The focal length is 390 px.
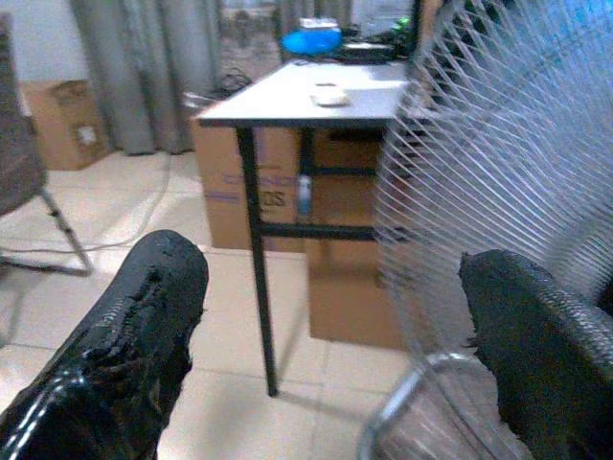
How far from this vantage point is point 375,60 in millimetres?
1101

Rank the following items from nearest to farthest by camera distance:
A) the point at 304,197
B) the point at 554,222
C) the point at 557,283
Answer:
1. the point at 557,283
2. the point at 554,222
3. the point at 304,197

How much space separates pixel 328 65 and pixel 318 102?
0.469 metres

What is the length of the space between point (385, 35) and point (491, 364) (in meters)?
1.271

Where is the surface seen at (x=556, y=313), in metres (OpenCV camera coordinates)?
(0.044, 0.015, 0.068)

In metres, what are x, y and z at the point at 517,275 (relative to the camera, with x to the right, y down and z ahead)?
(0.043, 0.010, 0.079)

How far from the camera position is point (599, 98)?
0.211 meters

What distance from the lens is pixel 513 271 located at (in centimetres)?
8.0

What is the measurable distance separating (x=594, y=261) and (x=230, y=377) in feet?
3.031

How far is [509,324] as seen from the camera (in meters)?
0.082

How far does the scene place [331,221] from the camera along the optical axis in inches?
33.83

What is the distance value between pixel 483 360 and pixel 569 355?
0.085ft

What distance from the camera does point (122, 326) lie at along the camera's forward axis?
0.212ft

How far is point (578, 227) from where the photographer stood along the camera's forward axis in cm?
24.6

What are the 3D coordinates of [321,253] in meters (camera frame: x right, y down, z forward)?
(0.039, 0.069, 0.975)

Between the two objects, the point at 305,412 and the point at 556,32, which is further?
the point at 305,412

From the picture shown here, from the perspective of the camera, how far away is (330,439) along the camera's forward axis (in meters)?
0.859

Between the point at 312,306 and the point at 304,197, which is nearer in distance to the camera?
the point at 304,197

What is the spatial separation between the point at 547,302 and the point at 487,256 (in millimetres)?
20

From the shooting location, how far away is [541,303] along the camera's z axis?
0.072m

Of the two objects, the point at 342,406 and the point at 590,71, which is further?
the point at 342,406

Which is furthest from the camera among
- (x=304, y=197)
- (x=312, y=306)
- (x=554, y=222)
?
(x=312, y=306)
